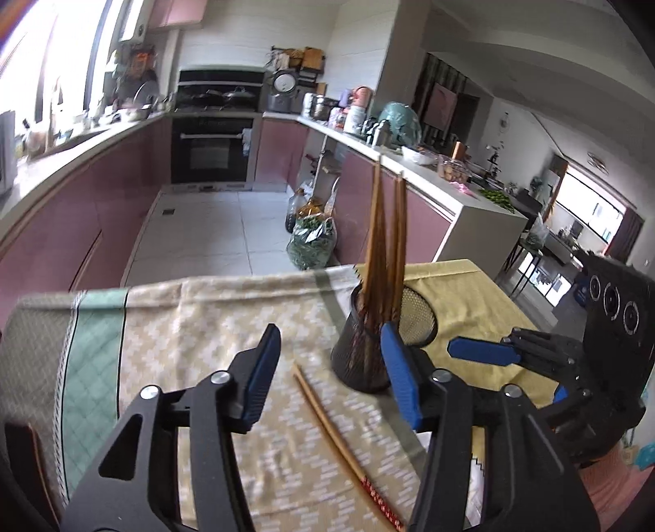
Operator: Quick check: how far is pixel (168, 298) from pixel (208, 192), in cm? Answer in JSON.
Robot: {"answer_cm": 225.3}
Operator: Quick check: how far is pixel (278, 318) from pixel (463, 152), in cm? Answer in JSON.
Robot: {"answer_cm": 129.4}
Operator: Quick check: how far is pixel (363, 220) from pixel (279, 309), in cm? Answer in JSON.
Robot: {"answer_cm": 99.1}
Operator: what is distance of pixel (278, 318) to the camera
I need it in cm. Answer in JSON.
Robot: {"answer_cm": 31.0}
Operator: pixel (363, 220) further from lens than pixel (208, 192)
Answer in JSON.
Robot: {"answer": false}
